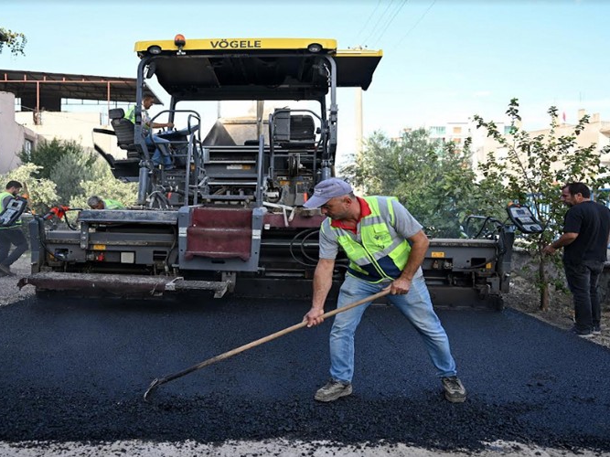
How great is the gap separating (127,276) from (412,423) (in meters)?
3.05

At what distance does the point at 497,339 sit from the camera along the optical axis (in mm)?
4907

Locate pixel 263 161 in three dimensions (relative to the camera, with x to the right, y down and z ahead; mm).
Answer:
(-408, -665, 6251)

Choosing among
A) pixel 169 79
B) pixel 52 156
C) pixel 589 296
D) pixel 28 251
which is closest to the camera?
pixel 589 296

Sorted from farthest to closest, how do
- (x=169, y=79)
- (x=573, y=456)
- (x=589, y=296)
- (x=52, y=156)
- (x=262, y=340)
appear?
(x=52, y=156)
(x=169, y=79)
(x=589, y=296)
(x=262, y=340)
(x=573, y=456)

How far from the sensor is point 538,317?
620 centimetres

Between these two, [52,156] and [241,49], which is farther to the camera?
[52,156]

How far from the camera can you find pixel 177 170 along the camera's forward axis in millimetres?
6330

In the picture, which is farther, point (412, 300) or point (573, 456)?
point (412, 300)

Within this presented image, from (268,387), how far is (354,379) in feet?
1.74

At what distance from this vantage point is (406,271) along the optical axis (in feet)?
11.1

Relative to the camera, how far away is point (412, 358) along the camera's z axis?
14.0ft

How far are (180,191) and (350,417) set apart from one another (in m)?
3.65

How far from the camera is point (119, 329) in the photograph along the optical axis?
16.2 ft

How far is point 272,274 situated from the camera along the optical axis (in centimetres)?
578

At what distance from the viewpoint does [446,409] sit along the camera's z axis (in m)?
3.29

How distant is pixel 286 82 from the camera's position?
259 inches

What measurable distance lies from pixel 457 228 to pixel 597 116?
146ft

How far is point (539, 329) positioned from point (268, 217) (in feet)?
8.07

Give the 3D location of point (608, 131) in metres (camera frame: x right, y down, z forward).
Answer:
(23.09, -7.41, 49.01)

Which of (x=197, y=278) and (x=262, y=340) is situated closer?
(x=262, y=340)

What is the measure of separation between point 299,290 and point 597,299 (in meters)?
2.57

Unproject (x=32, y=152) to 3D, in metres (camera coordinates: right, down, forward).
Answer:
(-8.71, -2.44, 19.92)
